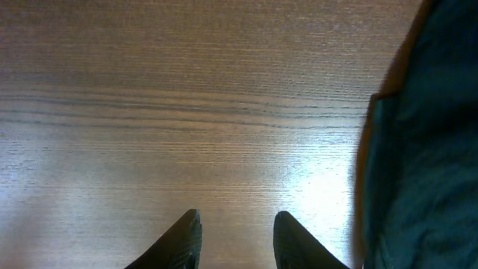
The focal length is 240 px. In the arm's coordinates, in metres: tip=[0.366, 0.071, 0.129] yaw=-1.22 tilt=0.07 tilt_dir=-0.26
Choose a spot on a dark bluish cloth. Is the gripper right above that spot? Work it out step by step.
Dark bluish cloth: pixel (420, 197)
Spot straight below the gripper: (231, 116)
Gap right in the image ~ 0.166 m
Gap up in the image ~ -0.062 m
Image right, in the arm's axes = (cos(yaw), sin(yaw)) = (cos(-1.22), sin(-1.22)) = (0.344, -0.939)
Image up, in the arm's axes = (-sin(yaw), cos(yaw)) = (0.939, 0.344)
Move = gap right * image right + gap up * image up = 0.166 * (0.344, -0.939) + (-0.062) * (0.939, 0.344) = (-0.001, -0.177) m
Goal = tip + move = (0.366, 0.071) + (-0.001, -0.177) = (0.365, -0.106) m
Length of the move = sqrt((-0.001)**2 + (-0.177)**2) = 0.177 m
Lined up (within 0.02 m)? 0.177 >= 0.02, so no
